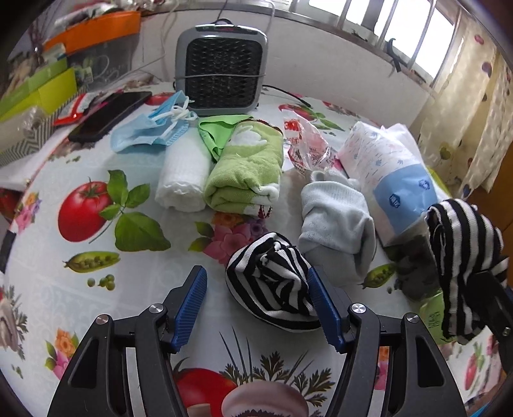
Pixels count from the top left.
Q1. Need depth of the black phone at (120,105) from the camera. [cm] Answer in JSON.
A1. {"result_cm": 23}

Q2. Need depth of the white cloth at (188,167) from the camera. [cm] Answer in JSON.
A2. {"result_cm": 14}

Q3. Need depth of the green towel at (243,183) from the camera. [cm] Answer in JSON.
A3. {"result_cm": 13}

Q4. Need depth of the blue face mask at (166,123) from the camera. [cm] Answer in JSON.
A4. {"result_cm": 15}

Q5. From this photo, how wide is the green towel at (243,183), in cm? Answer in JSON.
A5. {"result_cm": 5}

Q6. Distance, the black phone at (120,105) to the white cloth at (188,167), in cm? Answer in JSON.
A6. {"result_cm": 24}

